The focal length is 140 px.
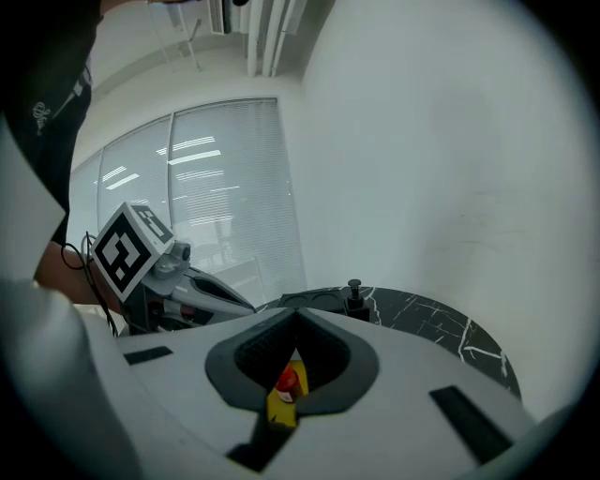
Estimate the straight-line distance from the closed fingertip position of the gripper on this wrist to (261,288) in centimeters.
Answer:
93.6

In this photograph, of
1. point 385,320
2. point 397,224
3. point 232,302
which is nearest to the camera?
point 232,302

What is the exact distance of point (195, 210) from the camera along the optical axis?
1.032 m

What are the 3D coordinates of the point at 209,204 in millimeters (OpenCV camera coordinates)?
(-748, -277, 1057)

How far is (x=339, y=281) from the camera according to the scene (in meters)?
1.023

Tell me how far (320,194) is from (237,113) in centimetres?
113.4

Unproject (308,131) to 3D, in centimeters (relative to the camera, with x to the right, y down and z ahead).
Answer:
(9.3, -97.5, 112.0)

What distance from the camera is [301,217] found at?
4.148 feet

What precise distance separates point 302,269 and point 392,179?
100.3cm

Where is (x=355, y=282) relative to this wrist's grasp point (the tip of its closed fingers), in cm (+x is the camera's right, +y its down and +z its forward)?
(16.3, 7.0, 25.7)

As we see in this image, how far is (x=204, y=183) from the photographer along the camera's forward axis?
1034mm

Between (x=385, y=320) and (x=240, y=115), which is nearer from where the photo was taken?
(x=385, y=320)

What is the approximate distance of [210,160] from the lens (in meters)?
1.027

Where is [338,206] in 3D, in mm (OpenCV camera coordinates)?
(278, -217, 950)

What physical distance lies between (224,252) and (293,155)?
104.8 cm

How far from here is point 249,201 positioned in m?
1.132

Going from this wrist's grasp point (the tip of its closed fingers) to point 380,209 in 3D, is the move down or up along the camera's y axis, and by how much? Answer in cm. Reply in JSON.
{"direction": "up", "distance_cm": 19.2}

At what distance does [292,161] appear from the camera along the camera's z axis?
46.10 inches

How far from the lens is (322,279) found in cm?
122.4

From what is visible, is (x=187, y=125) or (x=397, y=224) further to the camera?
(x=187, y=125)

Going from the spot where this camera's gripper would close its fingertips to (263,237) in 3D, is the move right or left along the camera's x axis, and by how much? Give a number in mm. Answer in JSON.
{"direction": "left", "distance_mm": 289}

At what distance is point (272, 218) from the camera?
118.6 centimetres

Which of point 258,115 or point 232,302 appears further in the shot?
point 258,115

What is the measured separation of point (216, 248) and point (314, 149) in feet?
3.926

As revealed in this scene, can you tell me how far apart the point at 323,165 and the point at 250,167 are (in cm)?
61.8

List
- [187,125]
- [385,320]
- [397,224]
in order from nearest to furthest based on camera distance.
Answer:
[385,320], [397,224], [187,125]

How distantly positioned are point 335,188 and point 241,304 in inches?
37.90
